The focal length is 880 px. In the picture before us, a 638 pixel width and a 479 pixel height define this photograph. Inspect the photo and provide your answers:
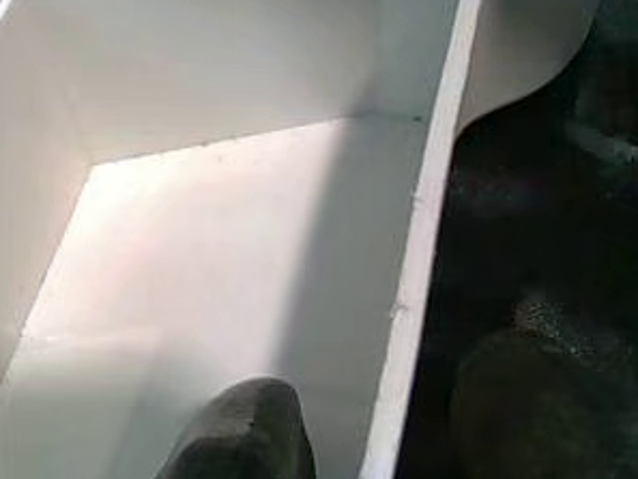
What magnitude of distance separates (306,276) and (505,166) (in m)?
0.037

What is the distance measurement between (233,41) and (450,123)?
0.058 metres

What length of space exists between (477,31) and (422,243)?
49mm

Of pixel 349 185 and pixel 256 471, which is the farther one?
pixel 349 185

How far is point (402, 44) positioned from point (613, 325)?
0.192 ft

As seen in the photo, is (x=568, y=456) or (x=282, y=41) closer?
(x=568, y=456)

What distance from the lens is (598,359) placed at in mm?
124

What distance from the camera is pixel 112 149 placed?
16.6cm

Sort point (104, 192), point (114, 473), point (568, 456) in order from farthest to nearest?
point (104, 192)
point (114, 473)
point (568, 456)

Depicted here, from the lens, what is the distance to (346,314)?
0.446 feet

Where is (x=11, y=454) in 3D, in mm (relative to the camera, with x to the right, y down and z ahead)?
(-46, 32, 130)

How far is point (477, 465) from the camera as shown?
8.3 cm

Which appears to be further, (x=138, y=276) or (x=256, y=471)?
(x=138, y=276)

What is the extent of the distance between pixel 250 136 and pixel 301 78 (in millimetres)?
16

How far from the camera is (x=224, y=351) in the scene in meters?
0.138

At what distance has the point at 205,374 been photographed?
0.135 meters

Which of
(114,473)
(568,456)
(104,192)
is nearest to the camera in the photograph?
(568,456)

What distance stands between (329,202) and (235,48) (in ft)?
0.101

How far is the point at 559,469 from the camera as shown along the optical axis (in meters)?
0.070

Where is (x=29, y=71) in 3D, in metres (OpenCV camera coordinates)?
(-0.048, -0.027, 0.146)

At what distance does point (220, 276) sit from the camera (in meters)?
0.147

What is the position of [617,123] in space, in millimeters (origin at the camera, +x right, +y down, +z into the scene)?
(49, -19, 148)

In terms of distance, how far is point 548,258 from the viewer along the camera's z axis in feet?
0.443
